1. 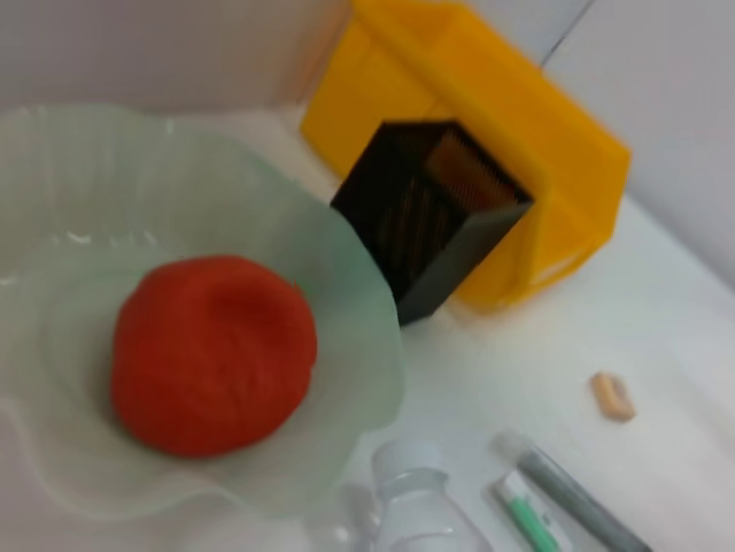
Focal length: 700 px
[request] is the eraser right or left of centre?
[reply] right
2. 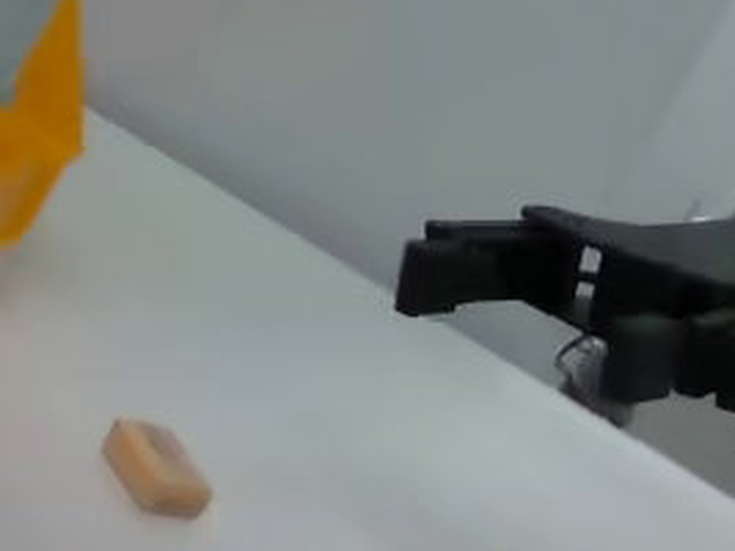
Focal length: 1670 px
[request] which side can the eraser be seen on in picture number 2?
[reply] left
